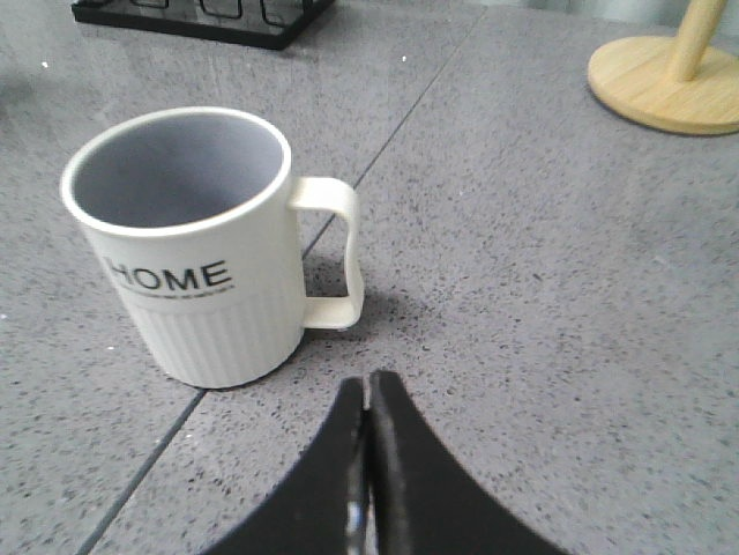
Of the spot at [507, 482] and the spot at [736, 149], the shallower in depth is the spot at [507, 482].
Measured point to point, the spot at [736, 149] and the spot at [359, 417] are 15.5 inches apart.
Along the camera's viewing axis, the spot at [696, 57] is 16.2 inches out.
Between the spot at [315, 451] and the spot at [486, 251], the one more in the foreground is the spot at [315, 451].
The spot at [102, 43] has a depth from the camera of 20.2 inches.
